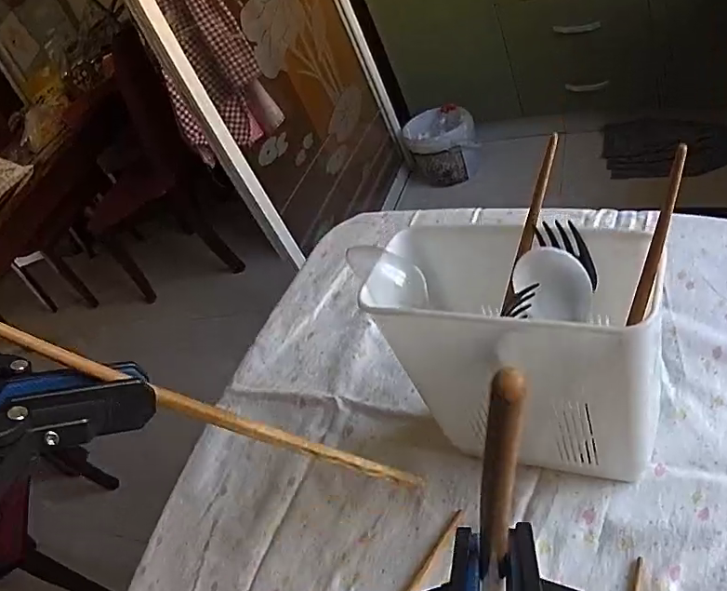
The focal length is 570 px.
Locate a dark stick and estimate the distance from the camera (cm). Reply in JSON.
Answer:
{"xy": [500, 448], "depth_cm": 9.1}

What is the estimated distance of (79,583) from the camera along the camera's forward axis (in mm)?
1191

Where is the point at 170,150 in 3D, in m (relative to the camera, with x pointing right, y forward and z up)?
(-0.626, 1.732, 0.478)

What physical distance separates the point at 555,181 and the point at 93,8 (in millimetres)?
2257

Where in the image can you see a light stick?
(294, 440)

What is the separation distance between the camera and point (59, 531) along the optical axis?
161.0 centimetres

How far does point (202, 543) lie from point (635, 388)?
35.2 cm

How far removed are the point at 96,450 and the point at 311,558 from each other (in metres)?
1.703

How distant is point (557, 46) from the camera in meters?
1.658

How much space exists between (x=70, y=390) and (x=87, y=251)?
3104mm

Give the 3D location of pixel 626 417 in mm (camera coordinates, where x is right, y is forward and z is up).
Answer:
(129, 258, -58)

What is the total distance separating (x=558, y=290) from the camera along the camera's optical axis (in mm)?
254

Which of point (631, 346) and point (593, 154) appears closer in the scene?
point (631, 346)

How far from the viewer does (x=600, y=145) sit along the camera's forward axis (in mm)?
1787

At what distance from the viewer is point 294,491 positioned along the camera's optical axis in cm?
41.7

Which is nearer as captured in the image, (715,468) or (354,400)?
(715,468)

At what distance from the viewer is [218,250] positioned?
6.697 feet

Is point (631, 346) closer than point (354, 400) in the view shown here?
Yes

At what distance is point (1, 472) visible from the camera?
5.34 inches
